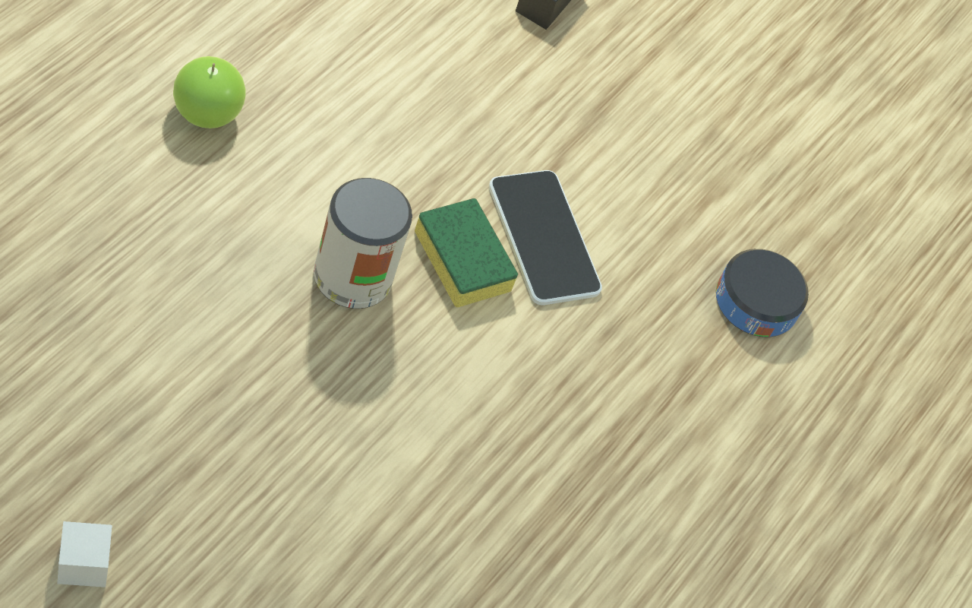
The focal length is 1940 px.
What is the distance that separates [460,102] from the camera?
1.95 m

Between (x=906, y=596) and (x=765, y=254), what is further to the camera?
(x=765, y=254)

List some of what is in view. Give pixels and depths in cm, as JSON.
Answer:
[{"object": "sponge", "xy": [465, 252], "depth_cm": 181.4}, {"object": "can", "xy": [362, 242], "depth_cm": 169.9}]

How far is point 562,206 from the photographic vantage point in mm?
1897

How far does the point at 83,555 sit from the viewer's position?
1.56 m

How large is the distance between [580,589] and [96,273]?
518 millimetres

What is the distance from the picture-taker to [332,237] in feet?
5.64

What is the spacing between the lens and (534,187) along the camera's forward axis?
1.90 metres

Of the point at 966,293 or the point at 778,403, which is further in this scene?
the point at 966,293

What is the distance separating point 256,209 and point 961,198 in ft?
2.44

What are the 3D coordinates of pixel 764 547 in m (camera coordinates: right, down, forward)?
(0.250, 0.219, 1.742)

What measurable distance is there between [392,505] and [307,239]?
28.6 centimetres

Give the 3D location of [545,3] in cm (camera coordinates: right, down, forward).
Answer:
(6.2, -31.1, 200.7)

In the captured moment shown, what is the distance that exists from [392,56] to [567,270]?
11.83 inches

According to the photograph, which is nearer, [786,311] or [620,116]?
[786,311]

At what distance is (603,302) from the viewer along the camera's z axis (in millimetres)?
1854

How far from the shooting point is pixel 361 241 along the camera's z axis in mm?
1699

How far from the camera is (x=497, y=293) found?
1825mm
